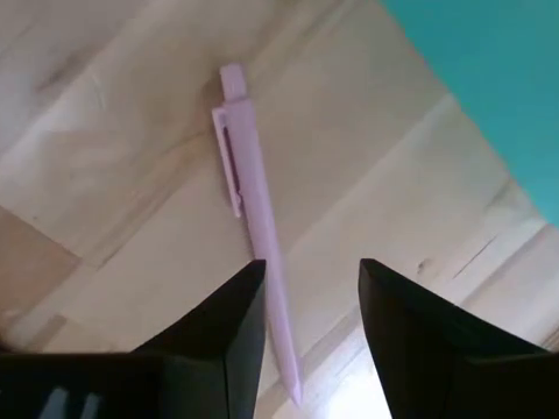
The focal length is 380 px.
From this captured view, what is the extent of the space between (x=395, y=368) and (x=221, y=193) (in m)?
0.082

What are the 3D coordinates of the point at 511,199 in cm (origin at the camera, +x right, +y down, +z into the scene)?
(10.9, -0.5, 17.5)

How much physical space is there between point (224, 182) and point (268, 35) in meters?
0.051

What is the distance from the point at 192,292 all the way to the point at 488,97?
13.2 cm

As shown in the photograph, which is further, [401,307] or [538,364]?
[401,307]

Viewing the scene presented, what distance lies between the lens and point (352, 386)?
18.6cm

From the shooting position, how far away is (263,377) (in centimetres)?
16.9

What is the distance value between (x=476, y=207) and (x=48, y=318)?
0.180 meters

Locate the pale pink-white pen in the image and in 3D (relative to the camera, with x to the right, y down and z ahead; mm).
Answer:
(254, 232), at (-9, 9, 144)

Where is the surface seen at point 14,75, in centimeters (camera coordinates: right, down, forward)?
(-7.6, -3.8, 10.7)

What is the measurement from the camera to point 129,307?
0.141 meters

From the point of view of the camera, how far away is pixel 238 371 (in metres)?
0.066

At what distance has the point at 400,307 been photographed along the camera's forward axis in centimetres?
7.7

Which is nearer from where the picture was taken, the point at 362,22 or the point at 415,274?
the point at 362,22

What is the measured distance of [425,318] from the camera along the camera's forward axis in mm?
69

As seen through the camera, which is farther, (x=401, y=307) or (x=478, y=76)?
(x=478, y=76)

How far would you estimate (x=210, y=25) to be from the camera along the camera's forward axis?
11.7 centimetres

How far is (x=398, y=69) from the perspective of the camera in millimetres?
138
